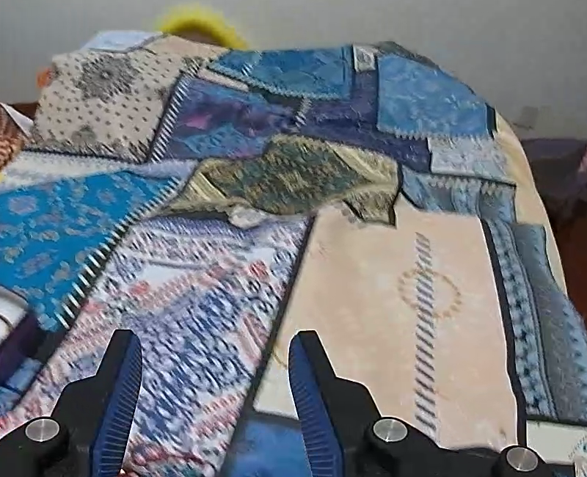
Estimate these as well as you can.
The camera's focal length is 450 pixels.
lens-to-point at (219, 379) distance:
25 cm
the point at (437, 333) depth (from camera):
31 cm
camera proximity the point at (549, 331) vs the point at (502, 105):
the point at (549, 331)
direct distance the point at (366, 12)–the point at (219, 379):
141 cm
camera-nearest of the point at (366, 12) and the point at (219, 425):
the point at (219, 425)
